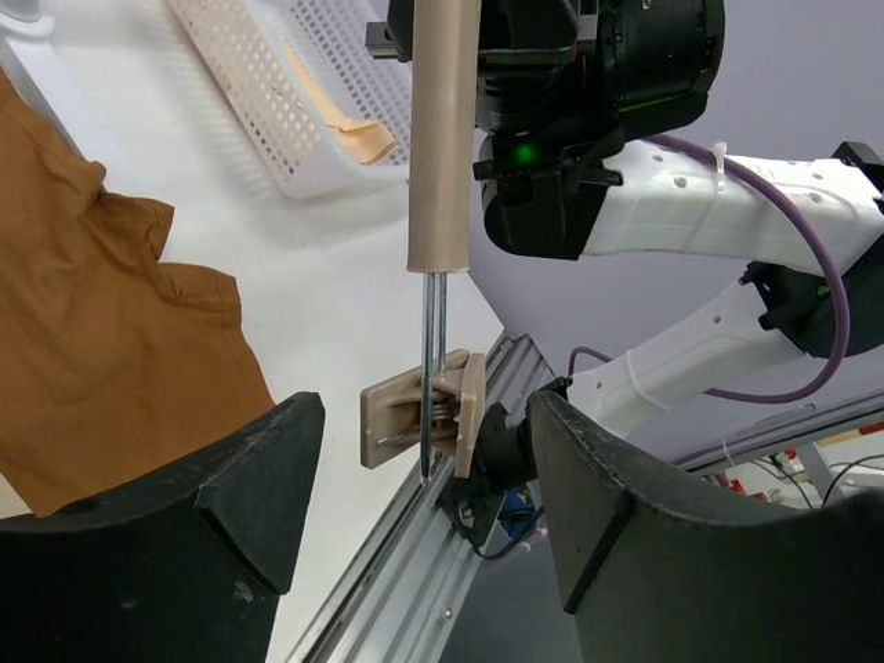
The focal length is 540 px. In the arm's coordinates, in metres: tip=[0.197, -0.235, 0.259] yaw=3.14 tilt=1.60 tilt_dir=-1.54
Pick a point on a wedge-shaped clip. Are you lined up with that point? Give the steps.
Wedge-shaped clip: pixel (391, 401)
Going straight down, the gripper lands at: (424, 397)
Error right in the picture ≈ -0.014 m
Error up in the picture ≈ -0.009 m
Picture right, in the arm's axes = (cos(yaw), sin(yaw)) = (cos(3.14), sin(3.14)) = (-1.000, 0.002)
Picture up, in the arm's axes = (-sin(yaw), cos(yaw)) = (-0.002, -1.000)
Move = error right × picture right + error up × picture up = -0.014 × (-1.000, 0.002) + (-0.009) × (-0.002, -1.000) = (0.014, 0.009) m
Target = tip + move = (0.197, -0.235) + (0.014, 0.009) = (0.211, -0.226) m
Length of the move = √(0.014² + 0.009²) = 0.017 m
Lined up (within 0.02 m)? 0.017 < 0.02, so yes
